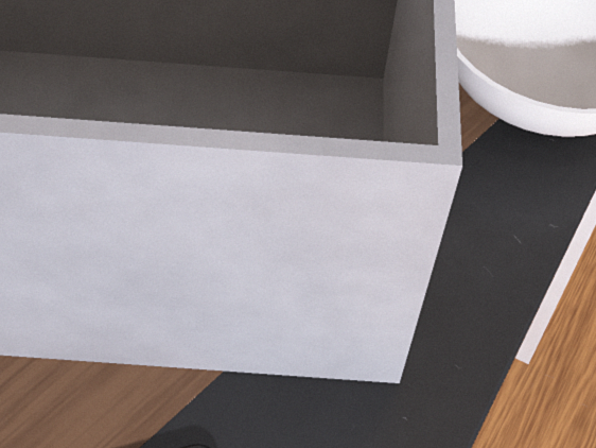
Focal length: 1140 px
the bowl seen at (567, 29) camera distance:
0.676 metres
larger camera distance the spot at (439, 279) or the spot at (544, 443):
The spot at (544, 443)
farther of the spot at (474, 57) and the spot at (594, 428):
The spot at (594, 428)
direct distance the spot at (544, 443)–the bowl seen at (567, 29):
0.810 metres
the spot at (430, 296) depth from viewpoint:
0.574 metres
